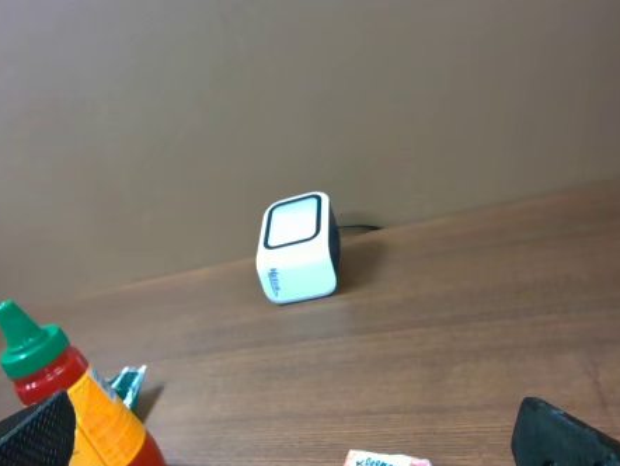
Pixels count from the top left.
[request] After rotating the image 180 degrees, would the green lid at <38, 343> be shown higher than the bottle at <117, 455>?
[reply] no
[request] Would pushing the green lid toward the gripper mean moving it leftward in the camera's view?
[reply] no
